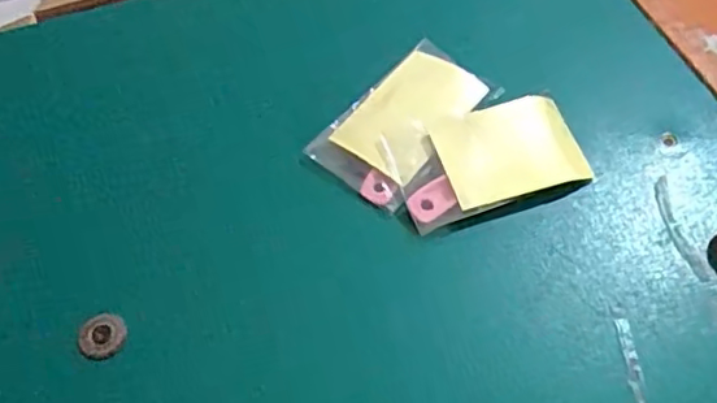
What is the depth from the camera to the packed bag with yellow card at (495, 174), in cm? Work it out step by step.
Edges: (396, 215), (586, 157)
Actual size across the line of sight: about 12.1 cm
Apparent size = sqrt((586 - 396)^2 + (215 - 157)^2) = 199 px
Focal length: about 720 px
Distance from the camera = focal length * actual size / apparent size = 720 * 12.1 / 199 = 43.8 cm
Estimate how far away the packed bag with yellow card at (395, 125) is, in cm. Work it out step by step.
Edges: (448, 55), (344, 186)
Actual size across the line of sight: about 10.7 cm
Apparent size = sqrt((448 - 344)^2 + (186 - 55)^2) = 167 px
Distance from the camera = focal length * actual size / apparent size = 720 * 10.7 / 167 = 46.1 cm
